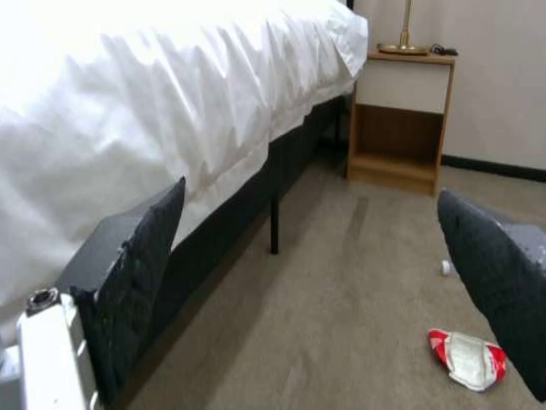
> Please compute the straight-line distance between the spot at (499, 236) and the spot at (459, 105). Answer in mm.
That's roughly 1848 millimeters.
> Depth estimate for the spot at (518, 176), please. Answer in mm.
That's 1624 millimeters.
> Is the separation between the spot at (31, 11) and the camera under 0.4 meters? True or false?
true
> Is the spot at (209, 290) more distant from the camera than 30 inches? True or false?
true
